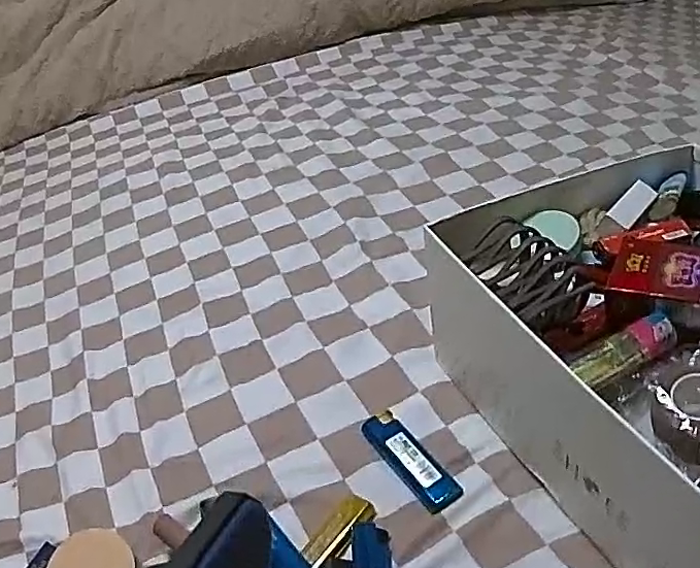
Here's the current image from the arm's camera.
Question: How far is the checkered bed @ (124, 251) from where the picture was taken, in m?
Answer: The checkered bed @ (124, 251) sits 0.650 m from the camera.

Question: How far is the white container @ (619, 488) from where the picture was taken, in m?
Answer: The white container @ (619, 488) sits 0.273 m from the camera.

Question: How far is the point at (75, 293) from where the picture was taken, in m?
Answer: The point at (75, 293) sits 0.607 m from the camera.

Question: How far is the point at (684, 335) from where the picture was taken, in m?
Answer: The point at (684, 335) sits 0.323 m from the camera.

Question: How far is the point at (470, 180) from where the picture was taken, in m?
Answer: The point at (470, 180) sits 0.667 m from the camera.

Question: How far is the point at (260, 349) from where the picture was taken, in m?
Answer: The point at (260, 349) sits 0.499 m from the camera.

